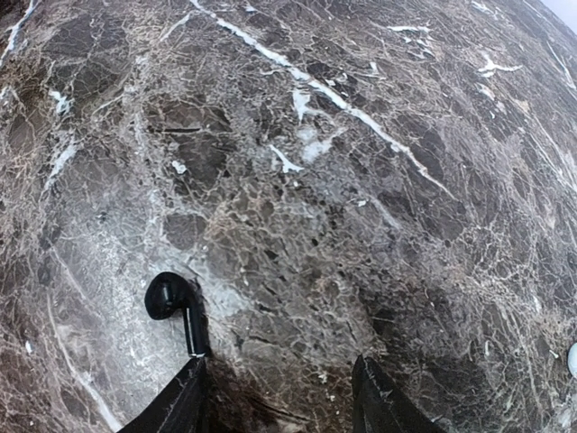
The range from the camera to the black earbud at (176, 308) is 10cm.
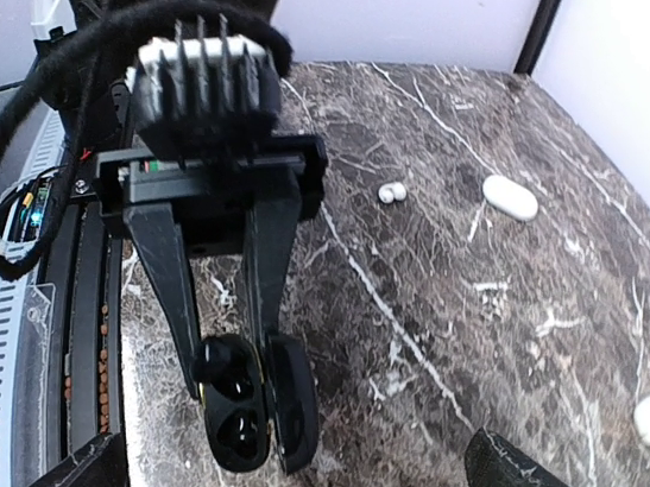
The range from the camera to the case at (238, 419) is 13cm.
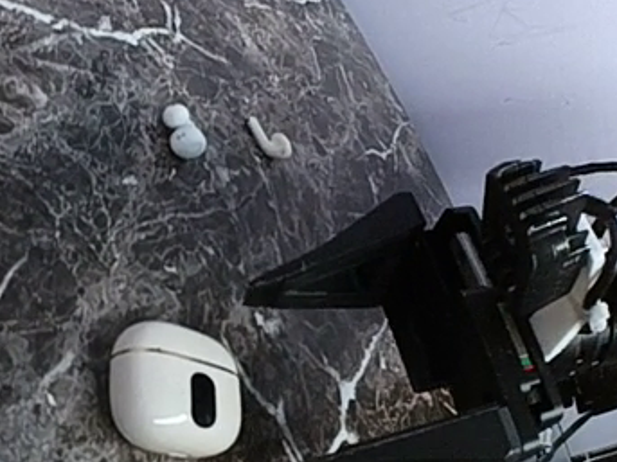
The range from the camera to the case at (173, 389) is 19cm.
